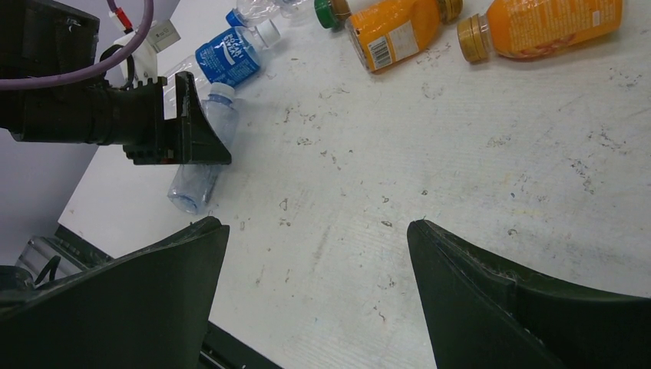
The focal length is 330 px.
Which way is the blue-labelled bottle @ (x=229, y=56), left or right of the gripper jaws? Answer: left
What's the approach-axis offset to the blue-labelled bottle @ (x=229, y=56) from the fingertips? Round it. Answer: 0.34 m
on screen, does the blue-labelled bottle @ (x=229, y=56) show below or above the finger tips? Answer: above
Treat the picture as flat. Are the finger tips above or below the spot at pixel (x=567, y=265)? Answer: above
